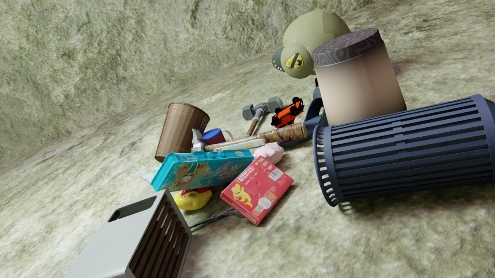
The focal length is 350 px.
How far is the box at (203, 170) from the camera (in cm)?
77.3
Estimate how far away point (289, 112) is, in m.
0.879
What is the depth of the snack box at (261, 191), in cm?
69.1
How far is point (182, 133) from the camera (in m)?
0.994
